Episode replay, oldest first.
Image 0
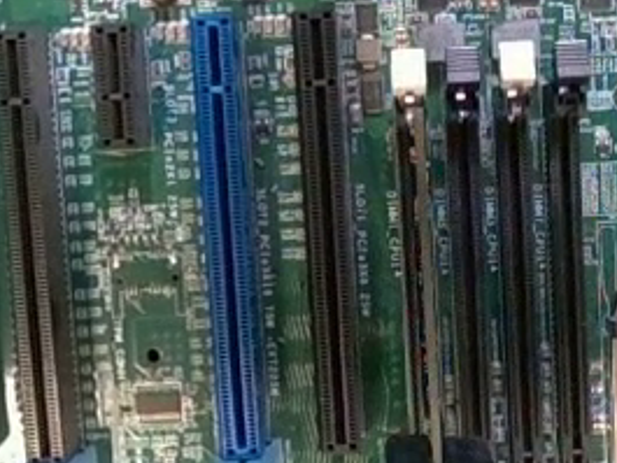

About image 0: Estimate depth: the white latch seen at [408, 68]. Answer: 6.8 inches
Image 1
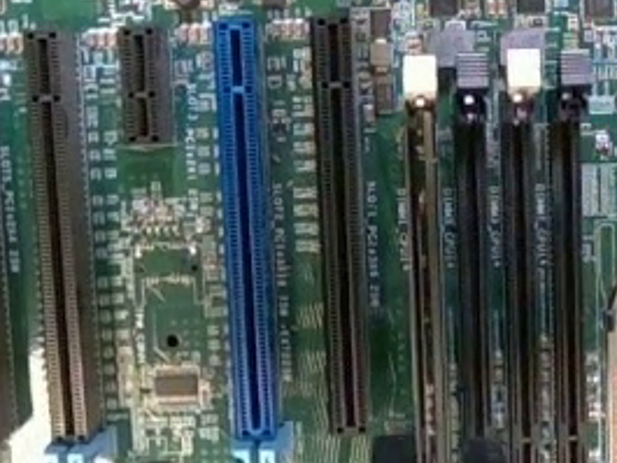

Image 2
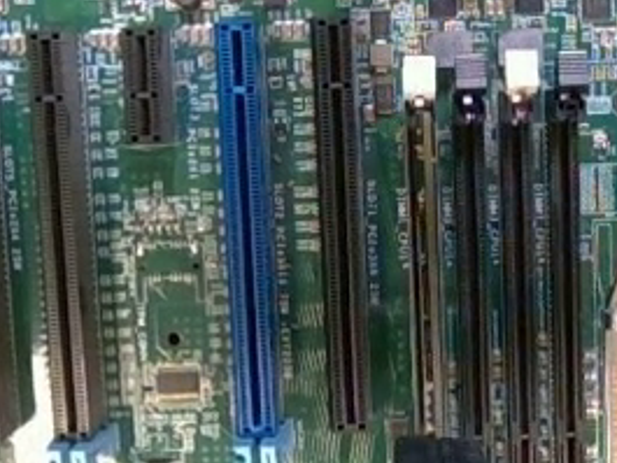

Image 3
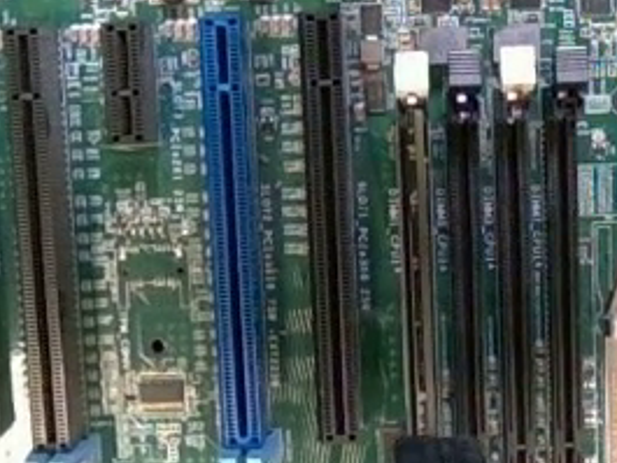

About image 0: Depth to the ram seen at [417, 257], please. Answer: 7.5 inches
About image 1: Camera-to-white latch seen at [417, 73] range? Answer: 7.2 inches
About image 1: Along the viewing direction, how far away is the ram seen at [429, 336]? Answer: 8.0 inches
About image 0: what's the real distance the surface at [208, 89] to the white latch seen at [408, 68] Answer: 1.6 inches
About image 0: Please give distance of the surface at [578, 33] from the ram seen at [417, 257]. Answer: 2.3 inches
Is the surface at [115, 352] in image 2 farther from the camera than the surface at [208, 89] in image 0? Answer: yes
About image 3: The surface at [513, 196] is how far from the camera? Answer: 7.6 inches
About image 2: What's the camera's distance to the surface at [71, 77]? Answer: 8.1 inches
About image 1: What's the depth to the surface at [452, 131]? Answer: 7.7 inches
